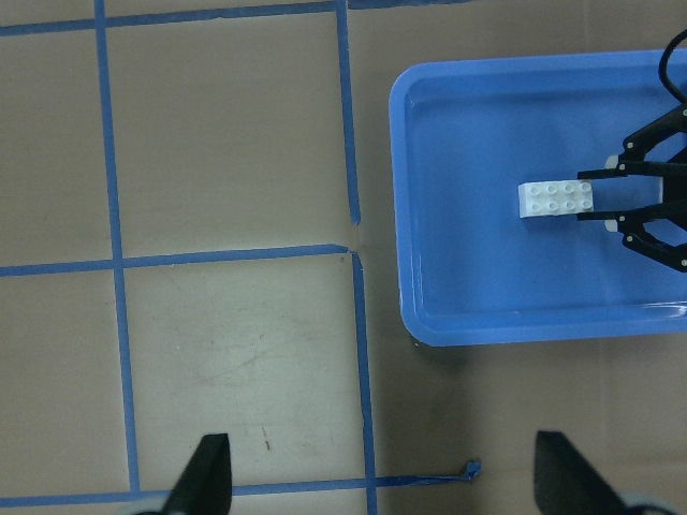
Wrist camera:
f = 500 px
Q: In a straight line, how far is the tray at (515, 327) from the fingertips? Tell me briefly.
A: Around 343 mm, I'd say.
